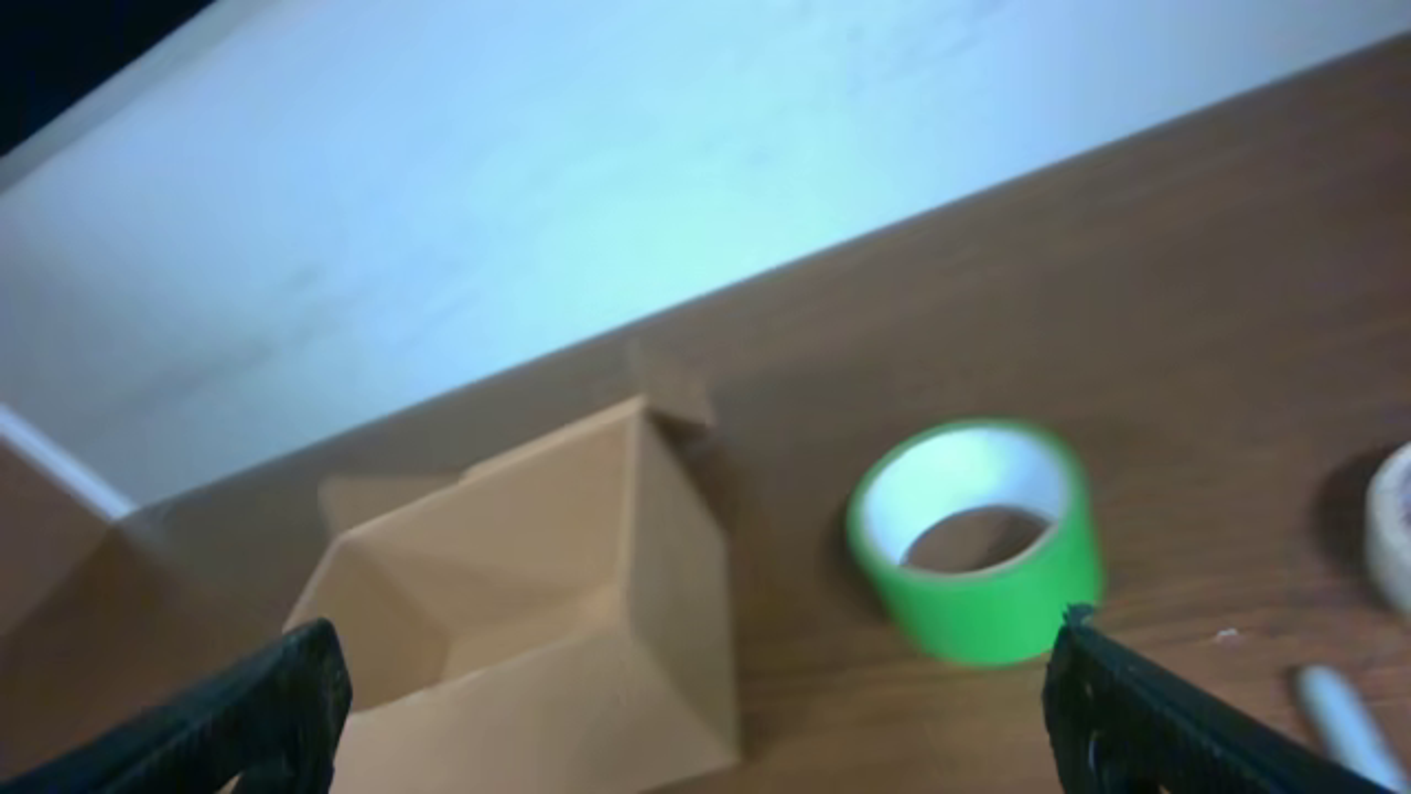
the green tape roll at (982, 616) est. width: 3.4 in
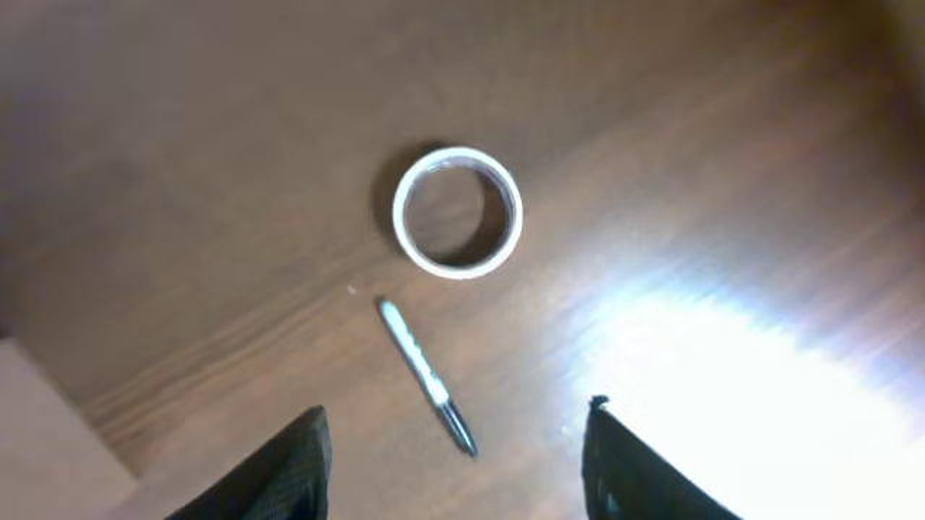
the white tape roll est. width: 3.6 in
